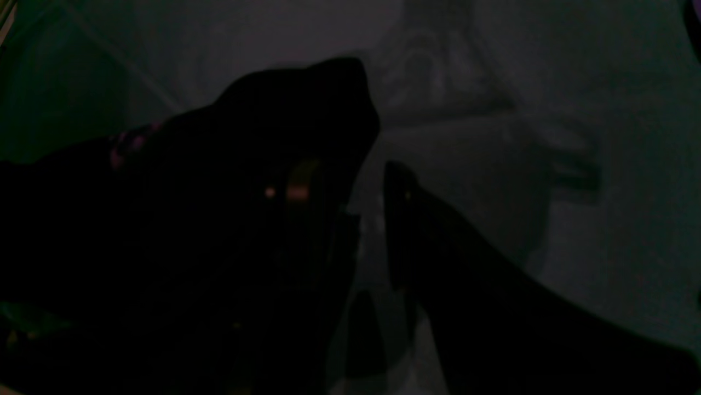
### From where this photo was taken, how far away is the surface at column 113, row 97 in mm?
Roughly 285 mm.

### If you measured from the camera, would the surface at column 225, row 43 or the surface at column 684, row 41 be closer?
The surface at column 684, row 41.

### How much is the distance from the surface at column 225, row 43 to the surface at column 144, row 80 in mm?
Roughly 94 mm.

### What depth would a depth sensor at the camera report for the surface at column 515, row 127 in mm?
Roughly 158 mm.

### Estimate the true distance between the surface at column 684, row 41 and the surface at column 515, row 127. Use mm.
Roughly 80 mm.

